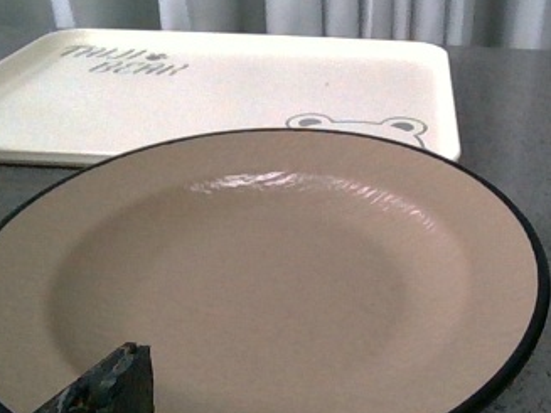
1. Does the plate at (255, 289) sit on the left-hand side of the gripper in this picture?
Yes.
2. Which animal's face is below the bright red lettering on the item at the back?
A bear's, but the lettering is grey
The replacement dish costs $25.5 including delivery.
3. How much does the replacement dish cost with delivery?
$25.5
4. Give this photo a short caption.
Round plate and bear-themed tray
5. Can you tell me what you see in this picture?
I see a round, beige-pink plate with a dark rim in front of a cream rectangular tray with a bear drawing, both on a dark grey surface with a pale curtain behind.
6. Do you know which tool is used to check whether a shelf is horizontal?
A spirit level
